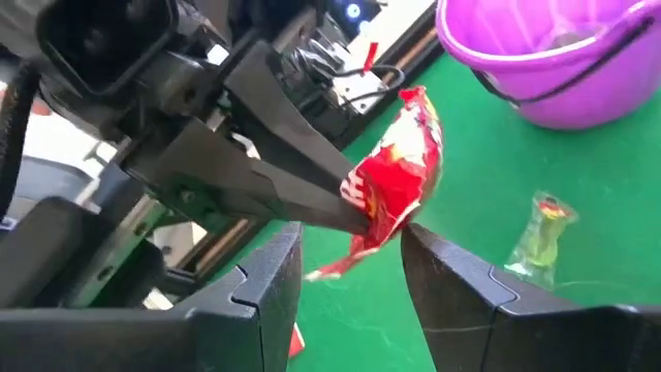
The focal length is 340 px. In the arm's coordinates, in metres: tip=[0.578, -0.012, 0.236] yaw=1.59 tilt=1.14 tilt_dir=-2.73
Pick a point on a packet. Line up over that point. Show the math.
Packet: at (398, 186)
Where the gripper would land: (539, 348)
Offset right in the image ≈ 0.019 m, after correcting for the viewing angle (in raw pixels, the point is left of the landing spot)
Offset up in the image ≈ 0.010 m
Image right, in the arm's axes = (cos(yaw), sin(yaw)) = (cos(1.59), sin(1.59)) = (-0.019, 1.000)
Image up, in the arm's axes = (-sin(yaw), cos(yaw)) = (-1.000, -0.019)
Move = offset right × image right + offset up × image up = 0.019 × (-0.019, 1.000) + 0.010 × (-1.000, -0.019) = (-0.010, 0.019) m
Goal = tip + move = (0.578, -0.012) + (-0.010, 0.019) = (0.568, 0.007) m
Length of the move = √((-0.010)² + 0.019²) = 0.021 m
Lined up already (within 0.02 m)? 0.021 ≥ 0.02, so no
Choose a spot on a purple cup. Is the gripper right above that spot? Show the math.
Purple cup: at (578, 88)
Where the gripper would land: (539, 348)
Offset right in the image ≈ 0.092 m
Offset up in the image ≈ 0.129 m
Image right, in the arm's axes = (cos(yaw), sin(yaw)) = (cos(1.59), sin(1.59)) = (-0.019, 1.000)
Image up, in the arm's axes = (-sin(yaw), cos(yaw)) = (-1.000, -0.019)
Move = offset right × image right + offset up × image up = 0.092 × (-0.019, 1.000) + 0.129 × (-1.000, -0.019) = (-0.131, 0.090) m
Goal = tip + move = (0.578, -0.012) + (-0.131, 0.090) = (0.447, 0.078) m
Length of the move = √((-0.131)² + 0.090²) = 0.159 m
Lined up (within 0.02 m)? 0.159 ≥ 0.02, so no
